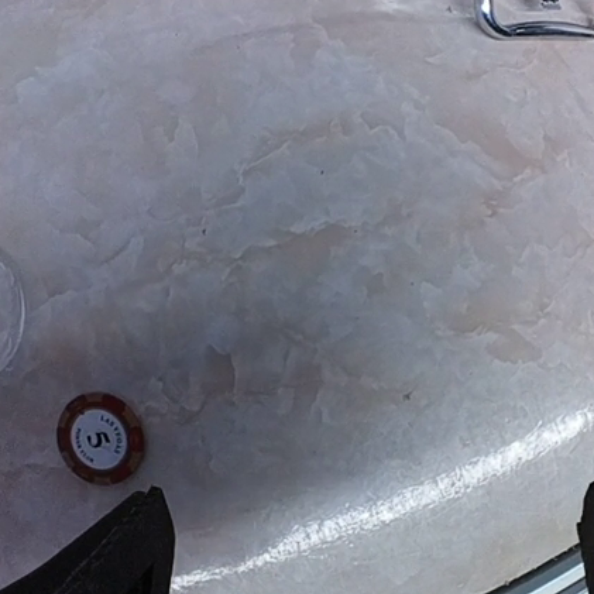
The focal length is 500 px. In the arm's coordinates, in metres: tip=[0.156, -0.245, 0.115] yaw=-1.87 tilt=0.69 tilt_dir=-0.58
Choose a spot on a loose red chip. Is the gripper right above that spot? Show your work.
Loose red chip: pixel (100, 438)
Going straight down, the gripper lands at: (315, 449)
Offset right in the picture ≈ -0.091 m
Offset up in the picture ≈ 0.003 m
Picture right, in the arm's axes = (cos(yaw), sin(yaw)) = (cos(-1.87), sin(-1.87)) = (-0.295, -0.956)
Picture up, in the arm's axes = (-sin(yaw), cos(yaw)) = (0.956, -0.295)
Move = offset right · picture right + offset up · picture up = -0.091 · (-0.295, -0.956) + 0.003 · (0.956, -0.295) = (0.030, 0.086) m
Target = tip + move = (0.156, -0.245) + (0.030, 0.086) = (0.186, -0.159) m
Distance to move = √(0.030² + 0.086²) = 0.091 m
Lined up (within 0.02 m)? 0.091 ≥ 0.02, so no
